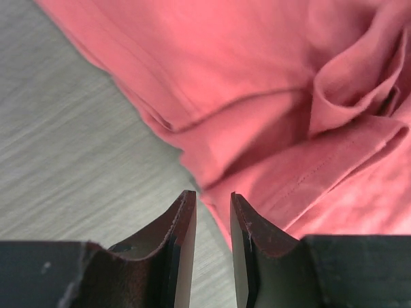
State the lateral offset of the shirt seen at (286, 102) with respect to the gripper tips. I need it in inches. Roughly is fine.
2 in right.
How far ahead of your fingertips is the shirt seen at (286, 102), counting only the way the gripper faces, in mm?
Roughly 62 mm.
